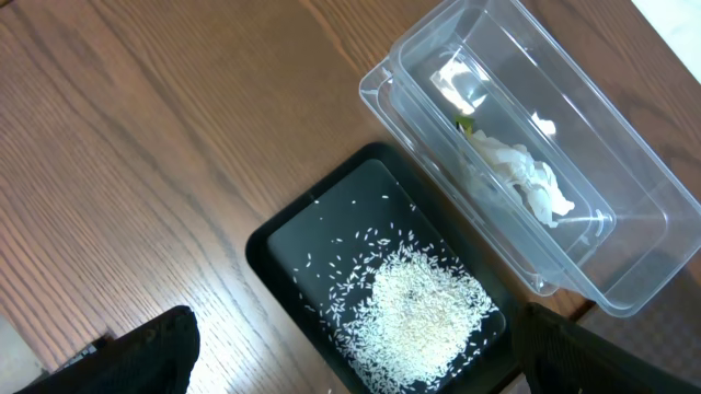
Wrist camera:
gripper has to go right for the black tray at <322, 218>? no
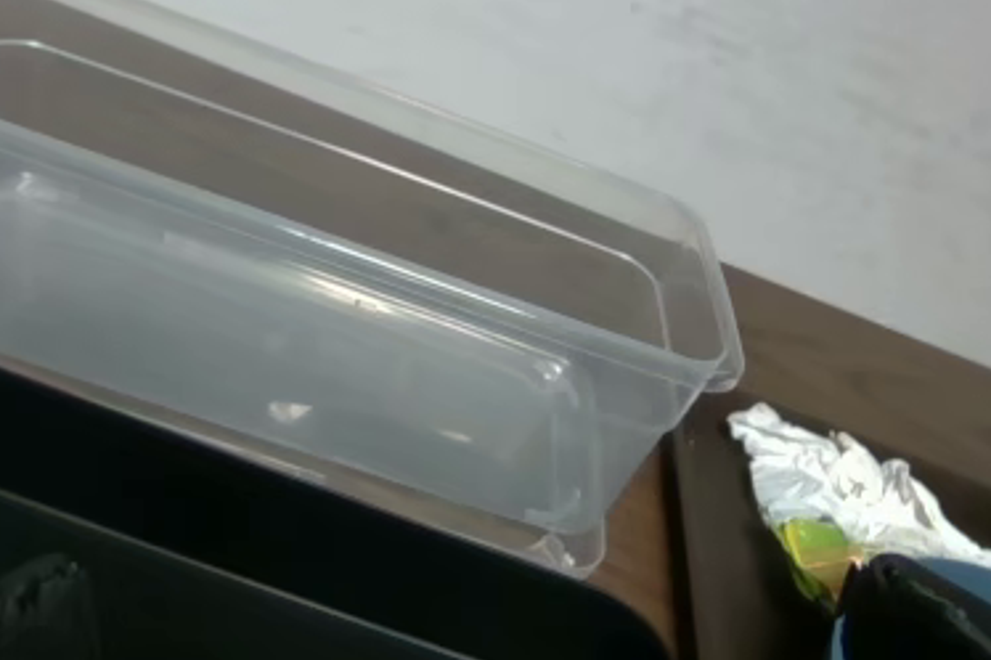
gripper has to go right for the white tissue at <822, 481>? yes
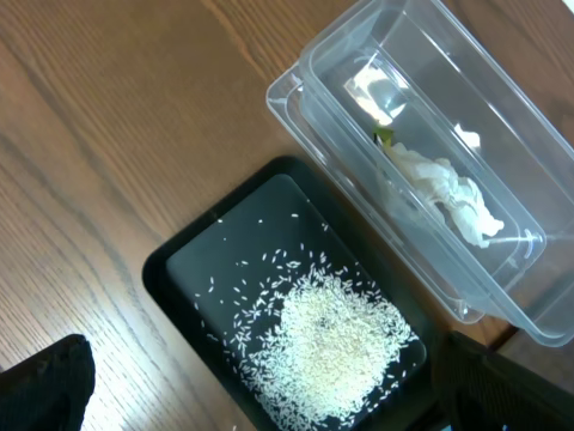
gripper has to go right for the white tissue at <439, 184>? yes
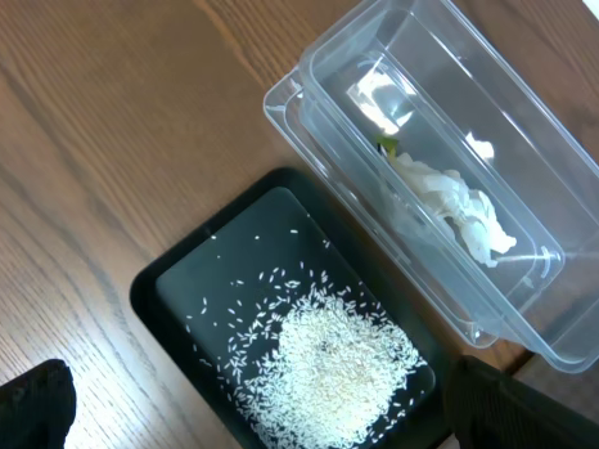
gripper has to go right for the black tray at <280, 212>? yes
